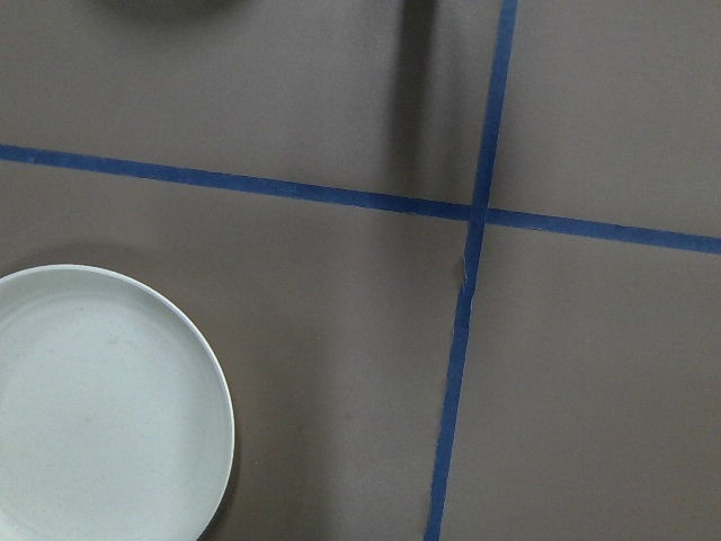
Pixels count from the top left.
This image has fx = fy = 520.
Question: Estimate how far from the lens the spot at x=568, y=162 is. Measure in m.
Answer: 0.322 m

Question: Estimate how far from the lens the spot at x=543, y=177 is. Measure in m.
Answer: 0.323 m

Question: Estimate how far from the lens the spot at x=491, y=357 is. Measure in m.
Answer: 0.327 m

